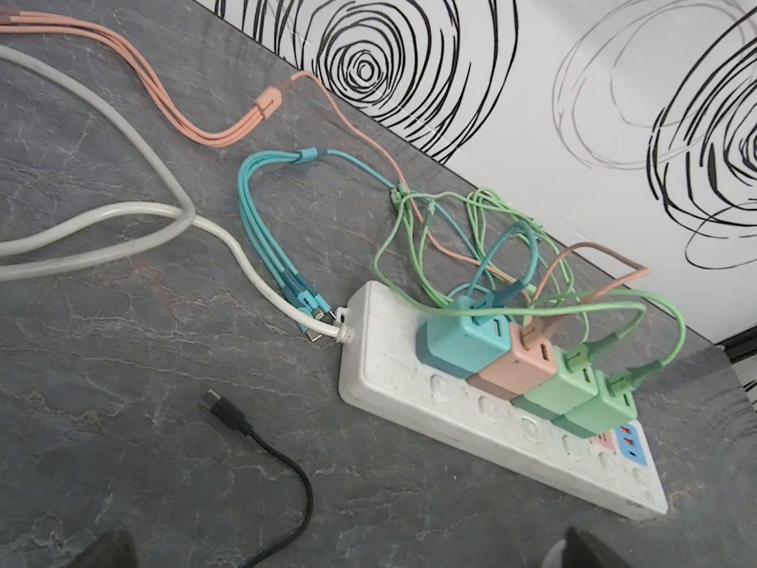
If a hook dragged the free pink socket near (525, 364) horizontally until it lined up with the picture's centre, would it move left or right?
left
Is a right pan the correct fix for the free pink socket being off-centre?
yes
